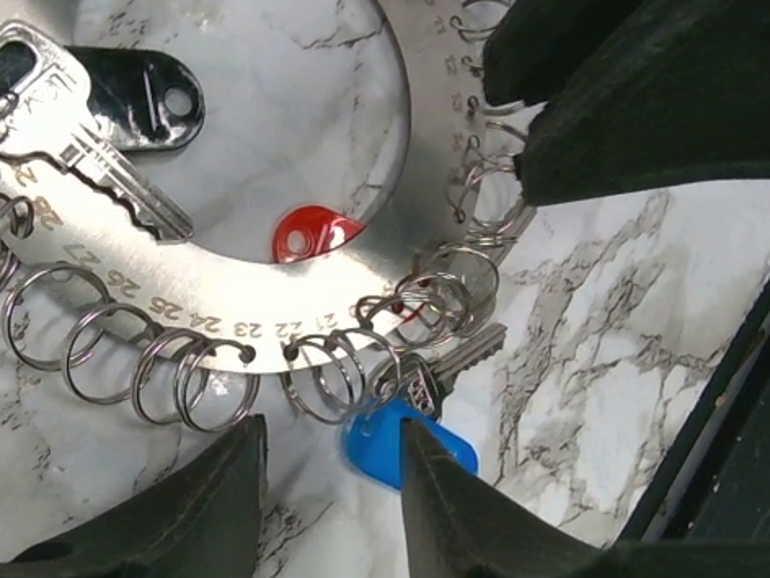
**If this photo were printed as a transparency, would the silver key seen at x=77, y=133 appear on the right or left when viewed face-up?**
Left

**If this image were rotated 180 degrees, which side of the gripper would the silver key seen at x=77, y=133 be on, right or left?**
Right

